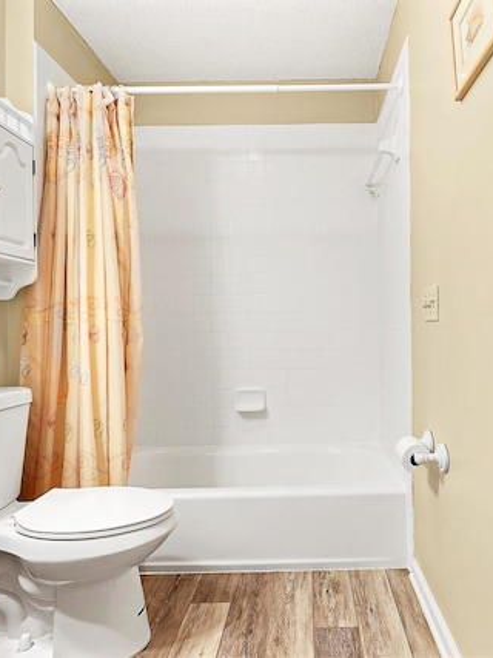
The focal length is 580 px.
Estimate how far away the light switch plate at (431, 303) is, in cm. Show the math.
Edge pixels: (430, 285), (430, 322)
Real size ≈ 11.4 cm
Size in pixels = 322 - 285 = 37 px
Distance from the camera = focal length × real size / size in pixels = 580 × 11.4 / 37 = 178.7 cm
